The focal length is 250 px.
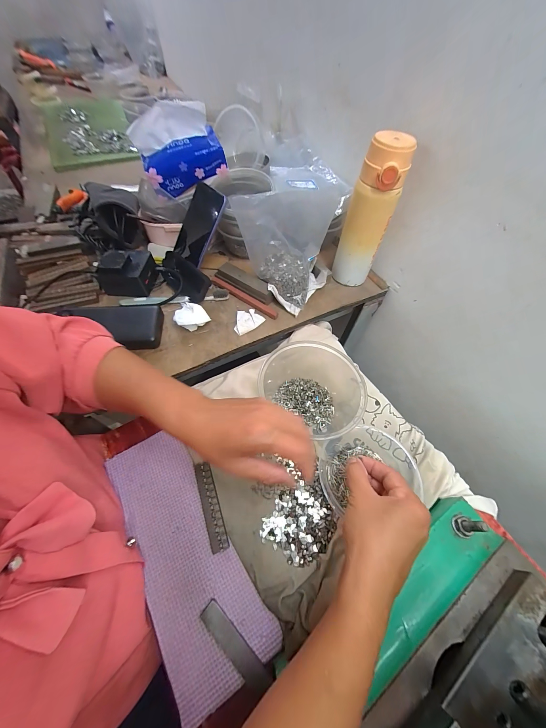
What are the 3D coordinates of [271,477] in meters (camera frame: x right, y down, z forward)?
(-0.001, 0.101, 0.229)

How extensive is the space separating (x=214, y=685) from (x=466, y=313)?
1.777 feet

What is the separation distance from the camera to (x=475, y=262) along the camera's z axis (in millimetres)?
354

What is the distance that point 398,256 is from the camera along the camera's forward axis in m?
0.460

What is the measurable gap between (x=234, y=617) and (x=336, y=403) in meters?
0.279

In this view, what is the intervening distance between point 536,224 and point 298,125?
491 millimetres

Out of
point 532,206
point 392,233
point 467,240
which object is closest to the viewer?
point 532,206

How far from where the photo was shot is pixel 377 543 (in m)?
0.204

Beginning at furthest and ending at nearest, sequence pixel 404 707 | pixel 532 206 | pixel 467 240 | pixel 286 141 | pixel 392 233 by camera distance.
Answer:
pixel 286 141, pixel 392 233, pixel 467 240, pixel 532 206, pixel 404 707

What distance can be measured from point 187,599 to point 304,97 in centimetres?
79.9

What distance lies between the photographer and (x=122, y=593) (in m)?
0.260

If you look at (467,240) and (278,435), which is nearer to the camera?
(278,435)

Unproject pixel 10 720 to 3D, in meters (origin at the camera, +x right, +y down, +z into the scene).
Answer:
(-0.166, 0.225, 0.170)

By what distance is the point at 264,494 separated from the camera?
1.071 ft

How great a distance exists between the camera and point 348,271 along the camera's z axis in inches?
18.45

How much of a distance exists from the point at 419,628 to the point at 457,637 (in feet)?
0.099

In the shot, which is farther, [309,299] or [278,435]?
[309,299]

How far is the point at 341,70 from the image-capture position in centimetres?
39.4

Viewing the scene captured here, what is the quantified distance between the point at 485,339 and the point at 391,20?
0.437m

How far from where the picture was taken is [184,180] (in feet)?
1.507

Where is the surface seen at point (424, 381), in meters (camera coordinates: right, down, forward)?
(0.295, 0.032, 0.486)

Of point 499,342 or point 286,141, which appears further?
point 286,141

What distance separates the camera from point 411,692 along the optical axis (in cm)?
20.6
